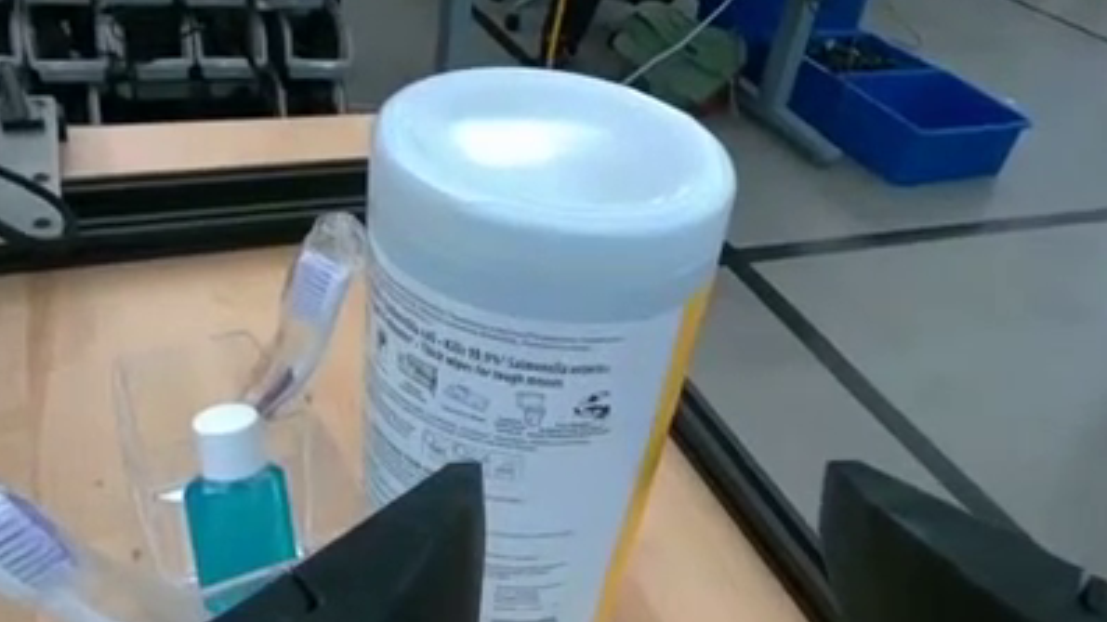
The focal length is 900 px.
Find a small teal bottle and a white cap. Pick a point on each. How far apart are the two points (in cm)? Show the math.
Small teal bottle: pixel (235, 500), depth: about 31.7 cm
White cap: pixel (230, 425), depth: about 30.8 cm
Difference across the image: about 2.8 cm
Depth difference = 31.7 - 30.8 = 0.9 cm
Distance = sqrt(difference across the image^2 + depth difference^2) = sqrt(2.8^2 + 0.9^2) = 2.9 cm
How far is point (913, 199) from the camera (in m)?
2.828
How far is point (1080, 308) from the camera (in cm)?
242.8
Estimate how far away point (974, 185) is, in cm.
300.2
